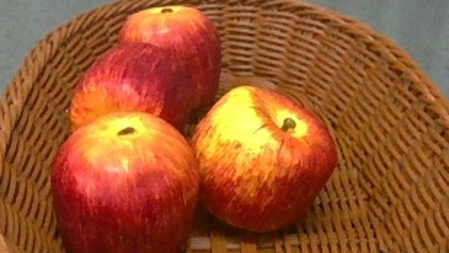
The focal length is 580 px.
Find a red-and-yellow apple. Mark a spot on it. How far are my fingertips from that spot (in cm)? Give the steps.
Where the fingertips would meet: at (223, 219), depth ≈ 10.2 cm
Red-and-yellow apple: at (125, 172), depth ≈ 23.7 cm
Ahead = object depth − fingertip depth = 23.7 − 10.2 = 13.5 cm
Right of the fingertips ≈ -2.8 cm
Down from the fingertips ≈ 0.9 cm
Straight-line distance = √(ahead² + right² + down²) = √(13.5² + (-2.8)² + 0.9²) = 13.8 cm
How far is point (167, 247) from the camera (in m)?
0.252
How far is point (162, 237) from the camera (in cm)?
24.5
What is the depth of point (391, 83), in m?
0.341
